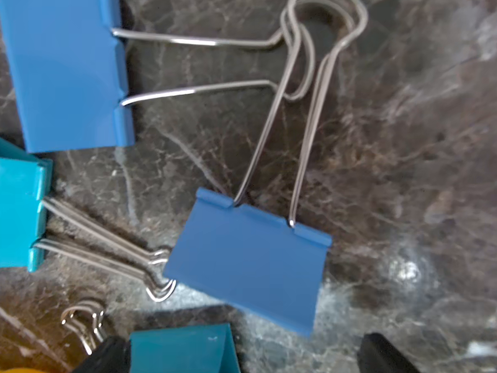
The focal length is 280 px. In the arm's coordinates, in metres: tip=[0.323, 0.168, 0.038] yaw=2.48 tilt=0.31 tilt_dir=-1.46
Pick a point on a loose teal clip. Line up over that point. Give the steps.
Loose teal clip: at (184, 359)
Spot straight below the gripper: (254, 304)
Offset right in the image: about -0.027 m
Offset up in the image: about -0.019 m
Image right, in the arm's axes = (cos(yaw), sin(yaw)) = (cos(2.48), sin(2.48)) = (-0.789, 0.614)
Image up, in the arm's axes = (-sin(yaw), cos(yaw)) = (-0.614, -0.789)
Move = offset right * image right + offset up * image up = -0.027 * (-0.789, 0.614) + (-0.019) * (-0.614, -0.789) = (0.033, -0.002) m
New position = tip + move = (0.323, 0.168) + (0.033, -0.002) = (0.356, 0.166) m
Distance to move = sqrt(0.033^2 + (-0.002)^2) = 0.033 m
Lined up already (within 0.02 m)? 0.033 >= 0.02, so no
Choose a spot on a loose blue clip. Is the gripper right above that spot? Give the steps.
Loose blue clip: at (250, 261)
Spot straight below the gripper: (254, 304)
Offset right in the image: about 0.001 m
Offset up in the image: about 0.028 m
Image right, in the arm's axes = (cos(yaw), sin(yaw)) = (cos(2.48), sin(2.48)) = (-0.789, 0.614)
Image up, in the arm's axes = (-sin(yaw), cos(yaw)) = (-0.614, -0.789)
Move = offset right * image right + offset up * image up = 0.001 * (-0.789, 0.614) + 0.028 * (-0.614, -0.789) = (-0.018, -0.021) m
New position = tip + move = (0.323, 0.168) + (-0.018, -0.021) = (0.305, 0.147) m
Distance to move = sqrt((-0.018)^2 + (-0.021)^2) = 0.028 m
Lined up (within 0.02 m)? 0.028 >= 0.02, so no
